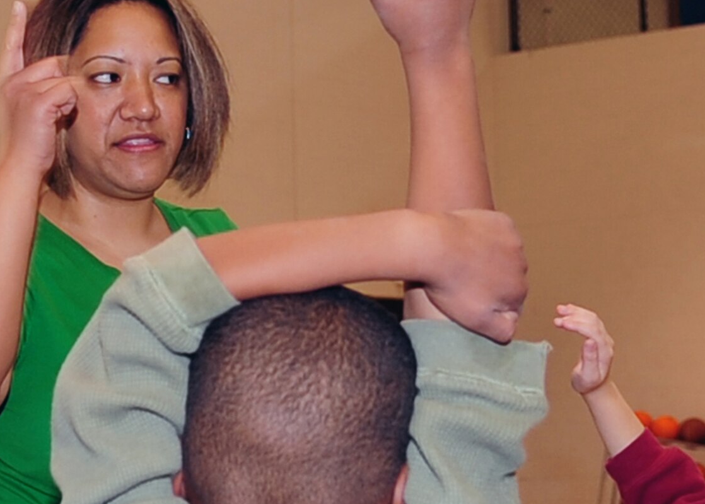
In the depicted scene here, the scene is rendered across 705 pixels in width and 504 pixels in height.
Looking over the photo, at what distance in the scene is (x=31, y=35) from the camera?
78.8 inches

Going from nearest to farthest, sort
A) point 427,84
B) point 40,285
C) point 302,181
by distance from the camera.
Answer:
point 427,84, point 40,285, point 302,181

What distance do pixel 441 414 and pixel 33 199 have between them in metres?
0.71

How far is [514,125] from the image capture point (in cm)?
947

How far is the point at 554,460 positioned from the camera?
9.07m

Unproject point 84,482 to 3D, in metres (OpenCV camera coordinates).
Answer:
(-0.19, 0.17, 1.03)

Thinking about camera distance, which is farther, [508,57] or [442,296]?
[508,57]

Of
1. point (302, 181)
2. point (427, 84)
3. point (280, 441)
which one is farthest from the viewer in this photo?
point (302, 181)

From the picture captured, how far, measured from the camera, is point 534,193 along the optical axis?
932 centimetres

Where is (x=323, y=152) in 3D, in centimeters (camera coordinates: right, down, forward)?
(-17, -59, 848)

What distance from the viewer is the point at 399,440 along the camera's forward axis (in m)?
1.05

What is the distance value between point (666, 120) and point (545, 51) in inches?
38.3

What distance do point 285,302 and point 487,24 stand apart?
8.73 meters

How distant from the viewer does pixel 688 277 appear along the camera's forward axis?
8719 mm

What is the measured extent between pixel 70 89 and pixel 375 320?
2.22 feet

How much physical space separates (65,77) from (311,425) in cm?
77

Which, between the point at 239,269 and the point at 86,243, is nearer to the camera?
the point at 239,269

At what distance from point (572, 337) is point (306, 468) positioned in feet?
27.7

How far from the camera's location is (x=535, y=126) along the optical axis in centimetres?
937

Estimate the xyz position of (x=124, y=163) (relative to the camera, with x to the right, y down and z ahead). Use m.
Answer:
(-0.31, -0.12, 1.91)

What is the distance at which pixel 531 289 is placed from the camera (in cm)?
892

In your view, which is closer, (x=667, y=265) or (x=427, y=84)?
(x=427, y=84)

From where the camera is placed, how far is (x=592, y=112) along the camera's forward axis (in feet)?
30.1
